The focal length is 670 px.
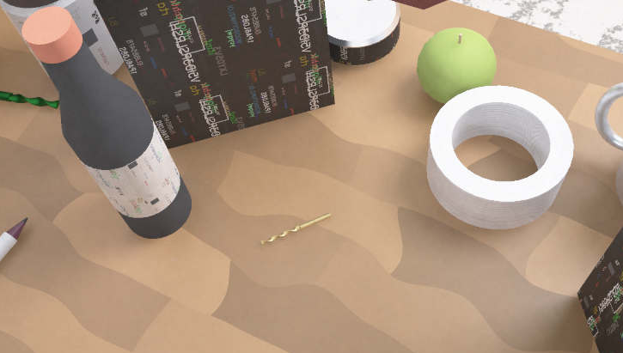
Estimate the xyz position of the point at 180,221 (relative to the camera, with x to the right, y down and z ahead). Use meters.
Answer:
(-0.112, 0.038, 0.570)

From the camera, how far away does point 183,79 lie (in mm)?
546

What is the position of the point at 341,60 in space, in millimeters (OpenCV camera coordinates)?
(29, -111, 642)

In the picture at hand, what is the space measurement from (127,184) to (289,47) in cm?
17.1

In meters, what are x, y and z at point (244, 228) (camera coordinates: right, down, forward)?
(-0.057, 0.044, 0.571)

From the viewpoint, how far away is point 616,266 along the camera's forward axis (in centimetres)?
43.7

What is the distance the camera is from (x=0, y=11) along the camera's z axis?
736mm

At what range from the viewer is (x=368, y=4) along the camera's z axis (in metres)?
0.641

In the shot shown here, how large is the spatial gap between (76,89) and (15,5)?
0.209 metres

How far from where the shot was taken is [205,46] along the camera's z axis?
0.522 m

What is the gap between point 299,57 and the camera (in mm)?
561

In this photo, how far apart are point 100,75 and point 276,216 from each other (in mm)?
206

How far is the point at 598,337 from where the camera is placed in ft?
1.602

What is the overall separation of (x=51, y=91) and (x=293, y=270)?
12.61 inches

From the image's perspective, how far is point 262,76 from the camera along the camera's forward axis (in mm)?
569

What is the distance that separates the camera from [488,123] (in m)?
0.581
